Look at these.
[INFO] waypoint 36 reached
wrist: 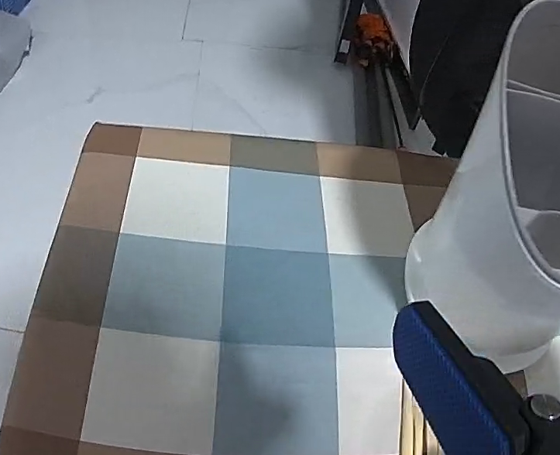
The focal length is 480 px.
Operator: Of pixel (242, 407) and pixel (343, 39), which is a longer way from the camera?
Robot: Pixel (343, 39).
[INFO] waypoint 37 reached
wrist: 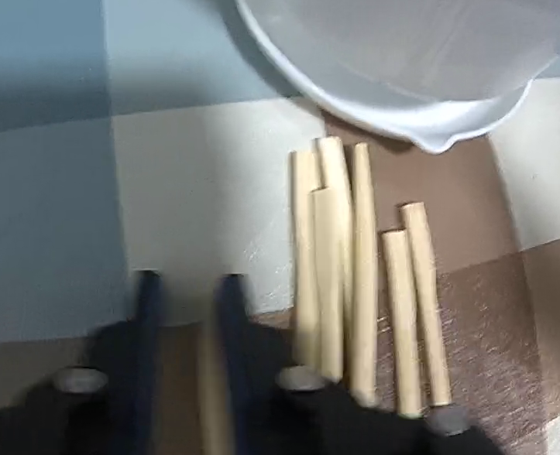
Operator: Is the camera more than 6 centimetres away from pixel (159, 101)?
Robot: Yes.
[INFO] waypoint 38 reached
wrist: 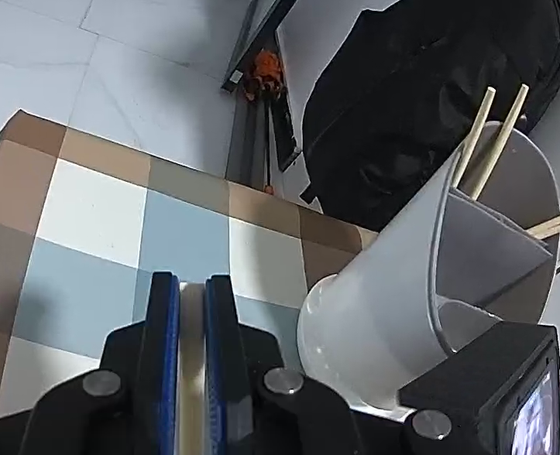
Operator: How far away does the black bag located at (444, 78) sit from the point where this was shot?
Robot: 49 centimetres.
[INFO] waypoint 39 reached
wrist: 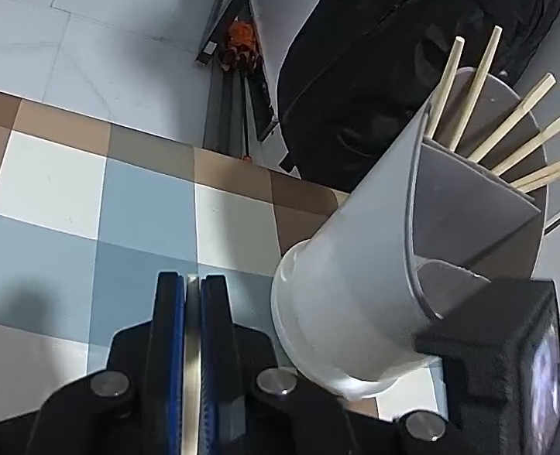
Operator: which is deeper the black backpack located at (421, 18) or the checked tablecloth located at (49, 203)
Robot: The black backpack.
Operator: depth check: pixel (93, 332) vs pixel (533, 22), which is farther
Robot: Pixel (533, 22).
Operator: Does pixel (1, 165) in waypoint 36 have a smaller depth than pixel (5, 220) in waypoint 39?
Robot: No.
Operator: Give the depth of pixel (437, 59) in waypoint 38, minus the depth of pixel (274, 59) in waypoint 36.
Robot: -61 centimetres.
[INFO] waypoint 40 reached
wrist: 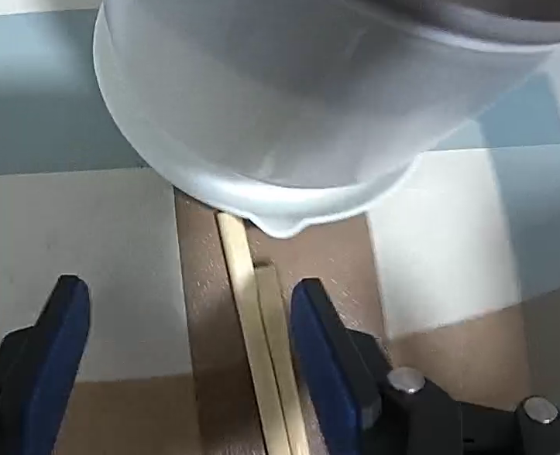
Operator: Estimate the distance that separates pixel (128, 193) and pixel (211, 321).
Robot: 4 centimetres.
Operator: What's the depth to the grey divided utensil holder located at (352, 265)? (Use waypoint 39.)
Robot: 24 centimetres.
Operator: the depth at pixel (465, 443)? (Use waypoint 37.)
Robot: 7 centimetres.
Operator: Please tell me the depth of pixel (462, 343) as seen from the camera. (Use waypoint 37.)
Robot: 14 centimetres.
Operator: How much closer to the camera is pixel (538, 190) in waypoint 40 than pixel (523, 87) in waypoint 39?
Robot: 34 centimetres.
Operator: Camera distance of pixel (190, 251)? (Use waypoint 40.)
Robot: 13 centimetres.
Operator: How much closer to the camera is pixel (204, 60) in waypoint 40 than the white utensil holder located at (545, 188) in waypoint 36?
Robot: 16 centimetres.
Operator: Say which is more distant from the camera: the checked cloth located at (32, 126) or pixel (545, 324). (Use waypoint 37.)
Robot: Pixel (545, 324).
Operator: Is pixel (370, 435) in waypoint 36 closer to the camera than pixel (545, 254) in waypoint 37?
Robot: No.
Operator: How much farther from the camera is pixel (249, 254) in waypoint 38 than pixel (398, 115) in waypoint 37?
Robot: 20 centimetres.
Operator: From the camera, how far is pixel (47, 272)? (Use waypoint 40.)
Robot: 11 centimetres.
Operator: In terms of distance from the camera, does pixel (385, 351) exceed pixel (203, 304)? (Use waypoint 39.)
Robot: Yes.
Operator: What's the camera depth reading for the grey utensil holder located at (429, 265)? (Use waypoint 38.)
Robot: 22 centimetres.
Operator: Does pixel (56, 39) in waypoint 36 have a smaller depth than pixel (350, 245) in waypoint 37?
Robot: No.
